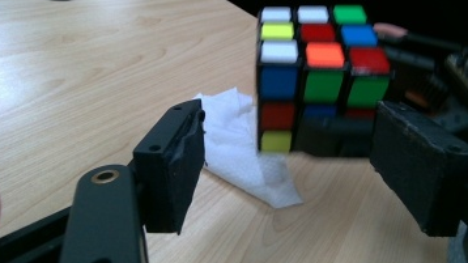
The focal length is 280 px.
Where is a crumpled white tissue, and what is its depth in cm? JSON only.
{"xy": [245, 148], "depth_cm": 26.0}
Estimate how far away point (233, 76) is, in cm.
34.2
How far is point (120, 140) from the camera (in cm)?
22.6
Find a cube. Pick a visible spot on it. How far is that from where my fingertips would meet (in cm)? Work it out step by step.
Where the fingertips would meet: pixel (285, 120), depth ≈ 11.2 cm
Cube: pixel (317, 76), depth ≈ 11.4 cm
Ahead = object depth - fingertip depth = 11.4 - 11.2 = 0.2 cm
Right of the fingertips ≈ 1.3 cm
Down from the fingertips ≈ -1.8 cm
Total distance = √(ahead² + right² + down²) = √(0.2² + 1.3² + (-1.8)²) = 2.2 cm
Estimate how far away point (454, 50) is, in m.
0.173
